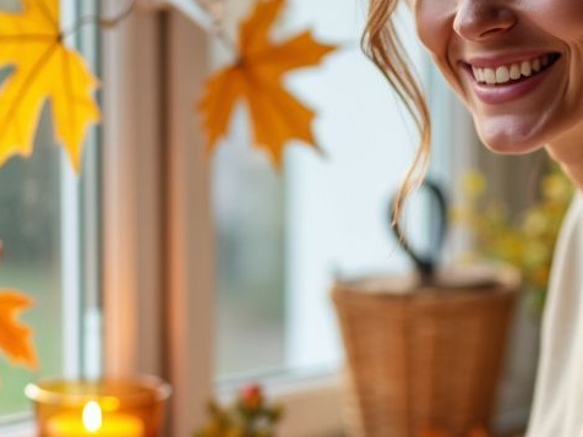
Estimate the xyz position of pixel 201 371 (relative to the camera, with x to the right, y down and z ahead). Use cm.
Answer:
(-10, 17, 170)

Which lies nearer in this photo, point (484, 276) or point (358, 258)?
point (484, 276)

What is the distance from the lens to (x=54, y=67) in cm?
140

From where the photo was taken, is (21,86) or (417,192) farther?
(417,192)

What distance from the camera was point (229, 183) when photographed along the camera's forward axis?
7.63 ft

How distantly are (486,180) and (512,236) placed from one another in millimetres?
209

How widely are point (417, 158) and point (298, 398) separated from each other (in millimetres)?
661

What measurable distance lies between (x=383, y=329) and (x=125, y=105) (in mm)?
387

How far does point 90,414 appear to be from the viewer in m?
1.44

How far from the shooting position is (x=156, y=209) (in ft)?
5.43

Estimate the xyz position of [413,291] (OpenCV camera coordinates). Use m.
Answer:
(0.14, 0.08, 1.73)

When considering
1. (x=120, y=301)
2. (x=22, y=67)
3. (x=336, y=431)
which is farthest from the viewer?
(x=336, y=431)

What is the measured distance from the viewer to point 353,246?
7.16 feet

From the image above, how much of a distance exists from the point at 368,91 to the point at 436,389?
0.55 meters

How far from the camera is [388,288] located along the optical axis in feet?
5.84

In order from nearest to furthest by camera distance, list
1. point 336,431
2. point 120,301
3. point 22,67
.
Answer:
point 22,67 → point 120,301 → point 336,431

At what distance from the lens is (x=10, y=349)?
4.70ft

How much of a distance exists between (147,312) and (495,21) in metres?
0.63

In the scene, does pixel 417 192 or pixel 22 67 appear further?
pixel 417 192

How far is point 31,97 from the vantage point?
139 centimetres

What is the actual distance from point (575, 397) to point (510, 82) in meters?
0.29

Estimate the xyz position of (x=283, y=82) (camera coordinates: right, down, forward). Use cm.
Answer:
(-1, -14, 161)

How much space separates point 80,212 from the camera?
5.34 ft
